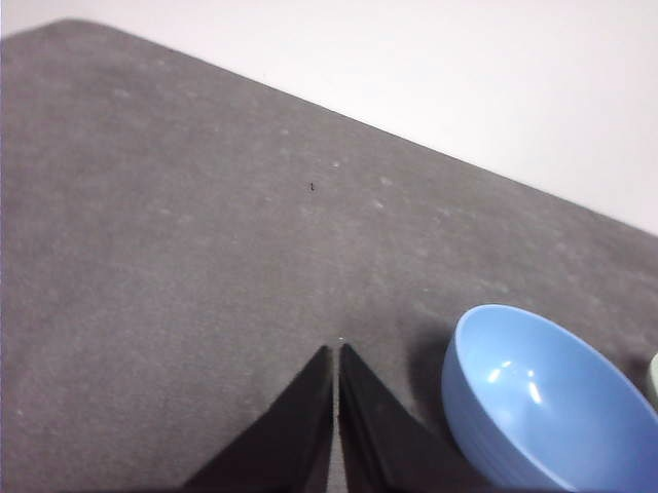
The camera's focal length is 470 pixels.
[request] How far away along the pointing direction is the bowl near x=545, y=406 from the gripper fingertips in m? Roughly is fine. Number only.
[reply] 0.15
[request] what's the side-to-side gap from the fingers to the bowl near x=545, y=406
(Unit: m) Roughly is fine. Number only. Count right as positive.
[reply] +0.14
